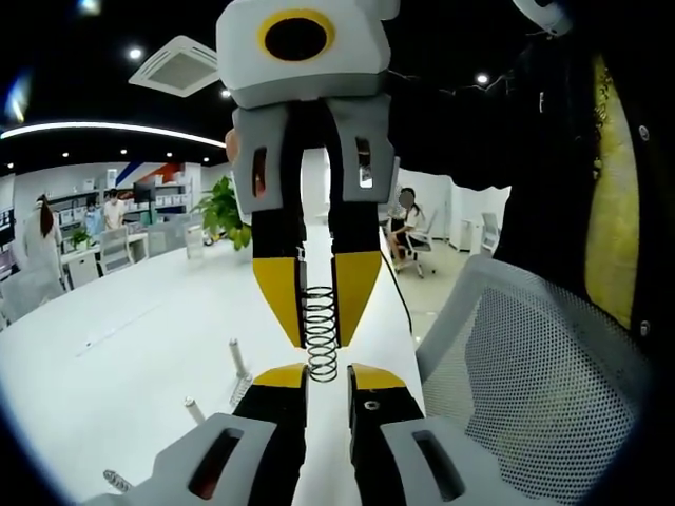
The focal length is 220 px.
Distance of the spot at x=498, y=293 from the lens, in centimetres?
That's 20.5 centimetres.

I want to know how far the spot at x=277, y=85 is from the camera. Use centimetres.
Looks like 7.7 centimetres.

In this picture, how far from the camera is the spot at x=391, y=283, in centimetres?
I'd say 58.7 centimetres.

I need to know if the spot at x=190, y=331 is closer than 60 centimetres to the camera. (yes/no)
Yes

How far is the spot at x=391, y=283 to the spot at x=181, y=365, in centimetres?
Roughly 52.0 centimetres in a straight line.

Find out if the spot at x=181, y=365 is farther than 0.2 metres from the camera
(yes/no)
Yes

